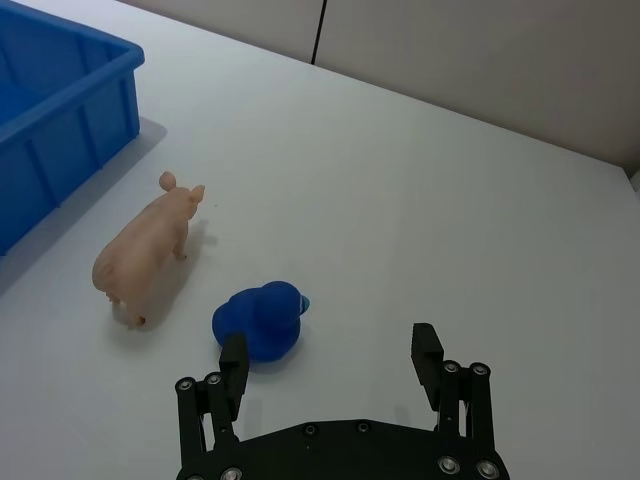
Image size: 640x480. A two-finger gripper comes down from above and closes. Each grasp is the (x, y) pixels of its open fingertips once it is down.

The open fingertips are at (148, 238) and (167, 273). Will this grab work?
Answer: No

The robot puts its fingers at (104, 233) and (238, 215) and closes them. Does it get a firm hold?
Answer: Yes

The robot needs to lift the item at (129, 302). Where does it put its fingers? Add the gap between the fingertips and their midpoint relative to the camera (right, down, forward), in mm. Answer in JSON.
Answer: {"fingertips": [[105, 233], [212, 272]], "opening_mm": 73, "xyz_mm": [-99, 7, 244]}

